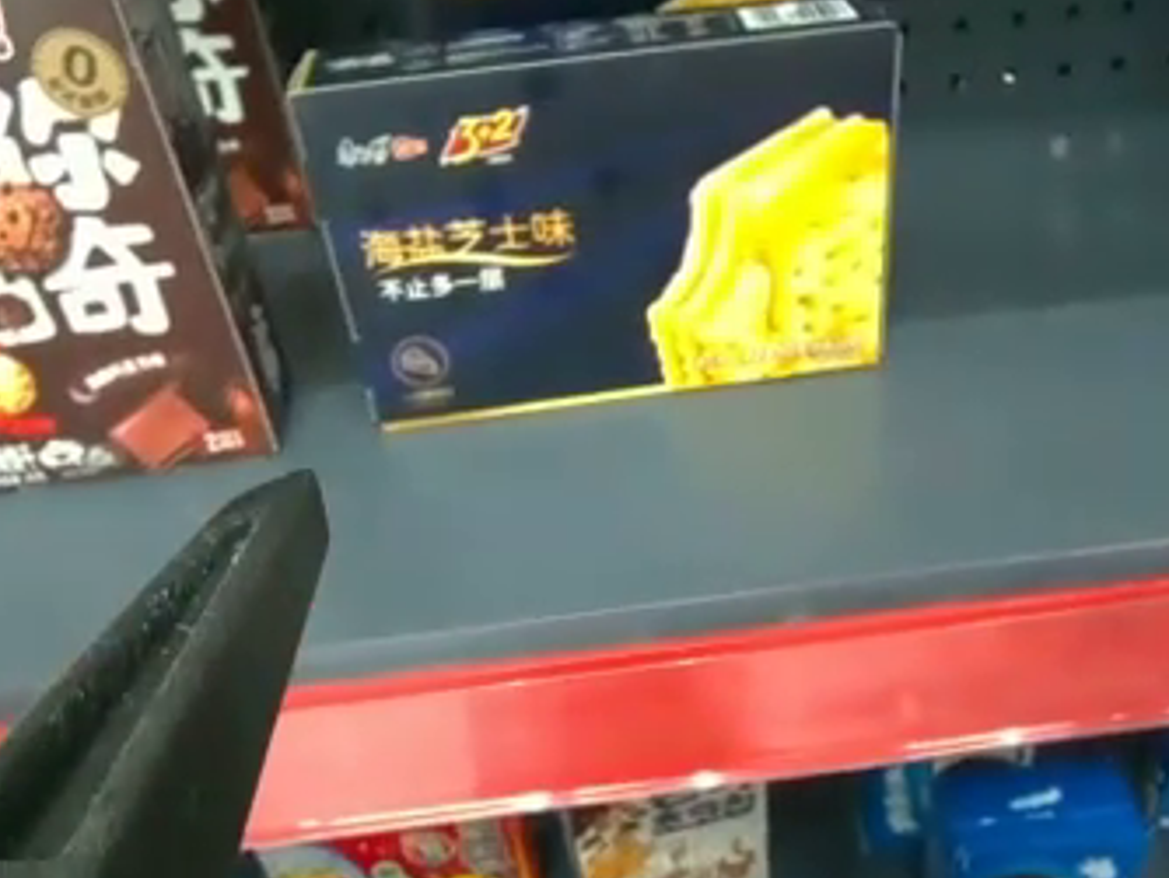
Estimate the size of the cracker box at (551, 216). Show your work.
Actual size: about 15.7 cm
Edge pixels: (327, 245), (893, 174)
Size in pixels = sqrt((893 - 327)^2 + (245 - 174)^2) = 570 px
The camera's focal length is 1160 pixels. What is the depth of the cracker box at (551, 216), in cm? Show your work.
Depth = focal length * actual size / size in pixels = 1160 * 15.7 / 570 = 32.0 cm
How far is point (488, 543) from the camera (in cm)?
31.0
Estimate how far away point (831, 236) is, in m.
0.333
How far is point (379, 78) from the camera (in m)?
0.288
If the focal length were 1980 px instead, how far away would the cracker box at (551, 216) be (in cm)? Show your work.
Depth = focal length * actual size / size in pixels = 1980 * 15.7 / 570 = 54.5 cm
